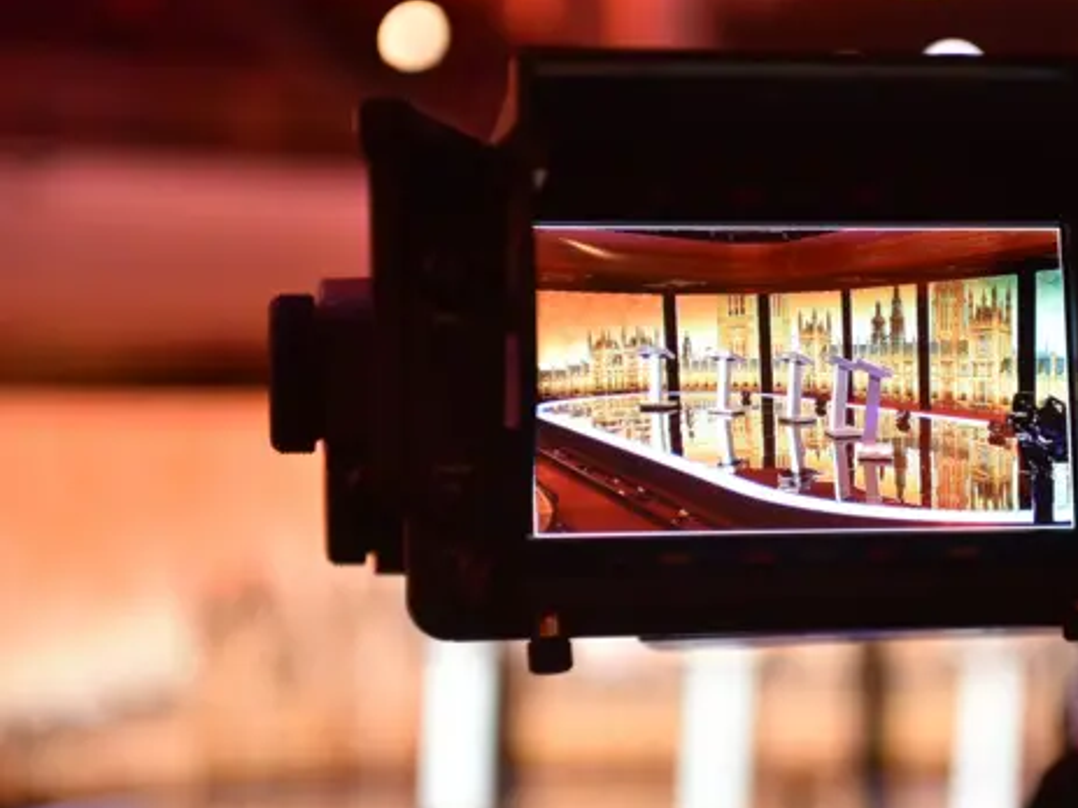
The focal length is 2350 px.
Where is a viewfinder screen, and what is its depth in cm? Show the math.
Location: (799, 380)
Edges: (539, 380), (1065, 380)
Apparent size = 1065 - 539 = 526 px
True size ≈ 15.5 cm
Distance = focal length × true size / apparent size = 2350 × 15.5 / 526 = 69.2 cm
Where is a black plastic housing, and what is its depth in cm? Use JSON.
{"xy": [767, 178], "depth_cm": 68.4}
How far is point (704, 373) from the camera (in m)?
0.69
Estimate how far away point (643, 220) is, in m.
0.68
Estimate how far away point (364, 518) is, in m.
0.65
